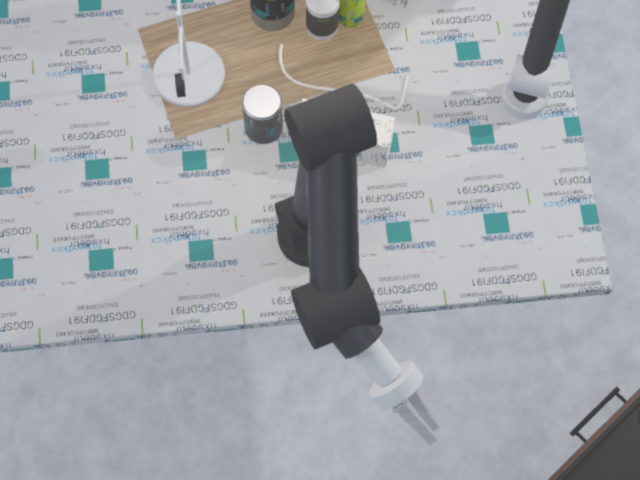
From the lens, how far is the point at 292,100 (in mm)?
2487

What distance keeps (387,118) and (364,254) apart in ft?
0.835

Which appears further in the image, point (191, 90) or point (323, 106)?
point (191, 90)

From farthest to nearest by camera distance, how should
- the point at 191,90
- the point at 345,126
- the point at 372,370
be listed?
the point at 191,90 > the point at 372,370 > the point at 345,126

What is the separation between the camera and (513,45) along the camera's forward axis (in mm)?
2538

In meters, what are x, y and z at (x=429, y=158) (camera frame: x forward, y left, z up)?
(2.446, -0.208, 0.155)

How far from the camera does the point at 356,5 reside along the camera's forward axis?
8.096 ft

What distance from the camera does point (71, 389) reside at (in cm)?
306.3

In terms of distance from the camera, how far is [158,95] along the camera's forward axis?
2.489 m

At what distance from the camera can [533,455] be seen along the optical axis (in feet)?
9.897

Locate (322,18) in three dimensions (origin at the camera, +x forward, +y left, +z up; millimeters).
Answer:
(2458, -5, 423)

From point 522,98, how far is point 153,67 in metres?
0.712

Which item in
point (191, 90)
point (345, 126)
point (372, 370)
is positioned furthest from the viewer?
point (191, 90)

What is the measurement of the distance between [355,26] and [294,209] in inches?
20.20

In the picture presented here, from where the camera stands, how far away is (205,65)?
2.497 metres

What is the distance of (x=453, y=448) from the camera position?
118.92 inches

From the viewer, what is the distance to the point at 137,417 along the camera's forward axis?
9.973 ft

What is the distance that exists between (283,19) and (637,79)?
1257 mm

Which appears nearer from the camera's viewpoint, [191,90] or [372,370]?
[372,370]

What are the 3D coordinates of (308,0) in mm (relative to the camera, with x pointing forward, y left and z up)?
(2447, 22, 456)

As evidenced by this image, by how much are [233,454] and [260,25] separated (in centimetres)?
104.3

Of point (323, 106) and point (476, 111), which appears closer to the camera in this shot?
point (323, 106)

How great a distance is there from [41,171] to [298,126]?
816mm
